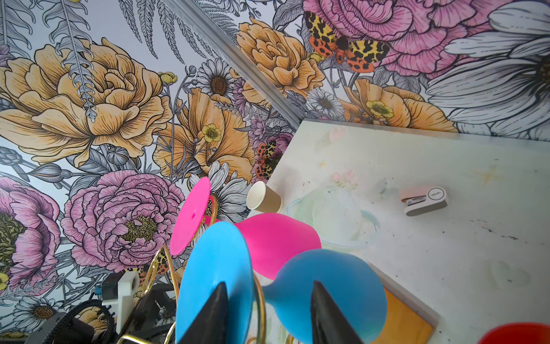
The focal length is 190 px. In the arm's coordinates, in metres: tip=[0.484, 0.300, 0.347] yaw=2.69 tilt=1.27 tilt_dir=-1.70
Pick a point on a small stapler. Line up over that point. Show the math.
Small stapler: pixel (424, 201)
Where the gripper would land: (267, 292)
Offset right in the picture ≈ 0.068 m
Offset up in the picture ≈ 0.158 m
Picture right, in the arm's axes = (cos(yaw), sin(yaw)) = (cos(2.69), sin(2.69)) = (-0.900, 0.436)
Picture up, in the arm's axes = (-sin(yaw), cos(yaw)) = (-0.436, -0.900)
Move = offset right × picture right + offset up × picture up = 0.068 × (-0.900, 0.436) + 0.158 × (-0.436, -0.900) = (-0.130, -0.113) m
Goal = tip + move = (0.484, 0.300) + (-0.130, -0.113) = (0.354, 0.187) m
Distance to move = √((-0.130)² + (-0.113)²) = 0.172 m
Lined up already (within 0.02 m)? 0.172 ≥ 0.02, so no
